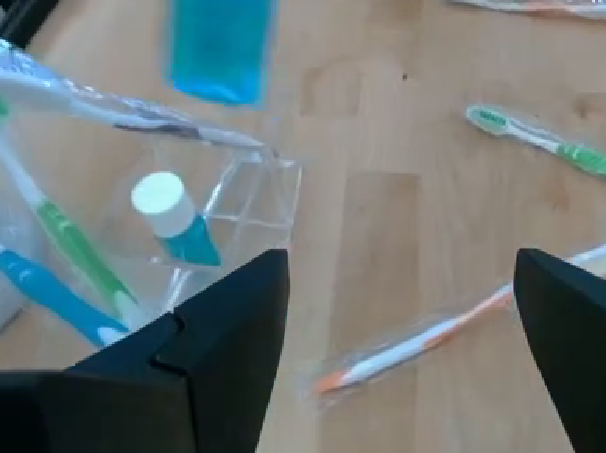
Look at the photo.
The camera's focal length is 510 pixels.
1. So if I just push forward from here, do I pass within 50 millimetres of the white-capped tube at (167, 210)?
no
2. Which way should I jog the tool to line it up with the container at (225, 210), left or right?
Left!
3. How much more forward travel do the fingers need to be level with the container at (225, 210)?
Approx. 204 millimetres.
4. Along the approach direction, how far is the white-capped tube at (167, 210) past the fingertips?
99 millimetres more.
